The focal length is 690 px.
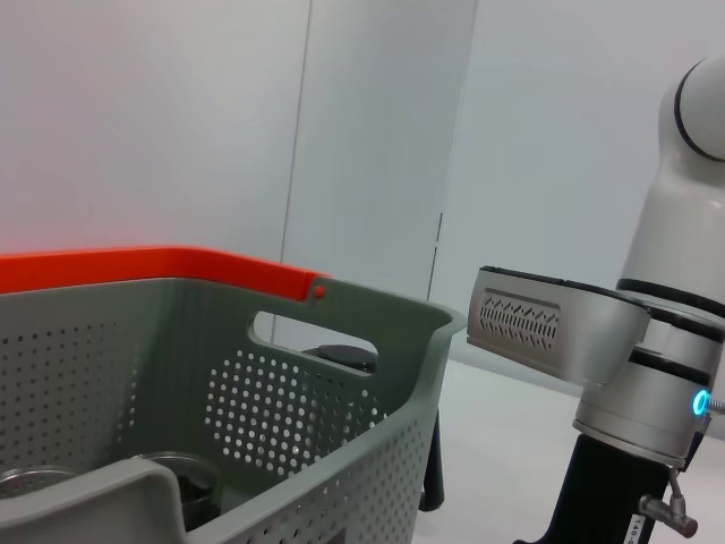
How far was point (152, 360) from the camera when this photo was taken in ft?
1.741

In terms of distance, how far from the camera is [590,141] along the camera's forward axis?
2.924ft

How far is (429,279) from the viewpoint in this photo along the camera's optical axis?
1025mm

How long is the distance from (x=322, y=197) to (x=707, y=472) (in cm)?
49.2

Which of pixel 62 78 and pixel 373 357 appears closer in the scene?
pixel 62 78

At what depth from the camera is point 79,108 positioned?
45.8 centimetres

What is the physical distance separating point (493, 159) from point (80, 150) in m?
0.626

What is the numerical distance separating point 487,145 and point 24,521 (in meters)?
0.873

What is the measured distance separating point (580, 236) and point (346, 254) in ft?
1.074

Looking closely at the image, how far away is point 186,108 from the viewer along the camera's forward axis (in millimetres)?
536

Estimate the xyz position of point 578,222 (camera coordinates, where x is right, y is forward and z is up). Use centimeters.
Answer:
(29.3, 90.8, 7.1)

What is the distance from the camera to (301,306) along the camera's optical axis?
0.507 m

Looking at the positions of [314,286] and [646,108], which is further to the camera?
[646,108]

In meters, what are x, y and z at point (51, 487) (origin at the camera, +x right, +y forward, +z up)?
(-0.077, 0.177, -0.054)

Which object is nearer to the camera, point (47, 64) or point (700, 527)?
point (47, 64)

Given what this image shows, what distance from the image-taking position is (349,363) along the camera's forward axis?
53.4 centimetres

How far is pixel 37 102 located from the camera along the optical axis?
43.2cm

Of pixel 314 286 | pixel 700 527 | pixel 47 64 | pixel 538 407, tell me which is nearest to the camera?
pixel 47 64

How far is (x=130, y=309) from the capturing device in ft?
1.661

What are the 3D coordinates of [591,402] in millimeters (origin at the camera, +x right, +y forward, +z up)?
(131, 383, -70)

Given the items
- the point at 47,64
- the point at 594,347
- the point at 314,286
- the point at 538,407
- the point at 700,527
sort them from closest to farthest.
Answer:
the point at 594,347 < the point at 47,64 < the point at 314,286 < the point at 700,527 < the point at 538,407

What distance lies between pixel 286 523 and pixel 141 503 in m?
0.086

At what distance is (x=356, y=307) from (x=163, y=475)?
0.968 feet
